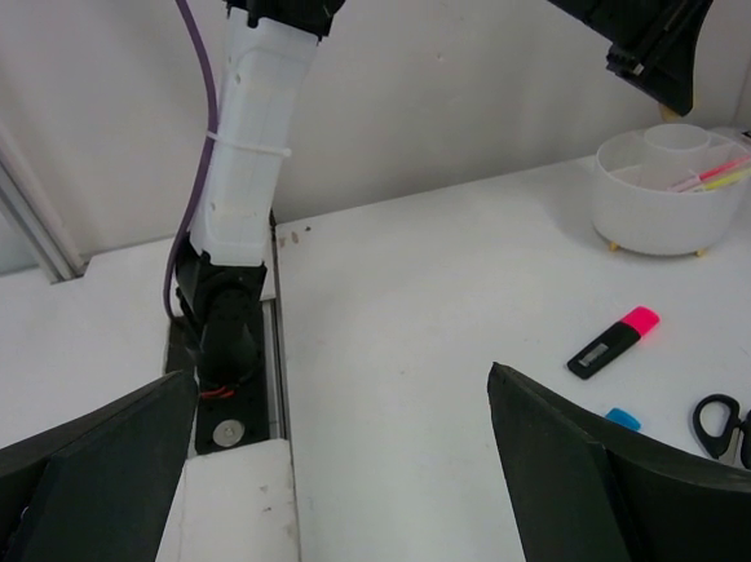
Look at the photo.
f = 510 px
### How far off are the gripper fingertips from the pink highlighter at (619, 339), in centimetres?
41.1

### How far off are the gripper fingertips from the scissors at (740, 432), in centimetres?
40.5

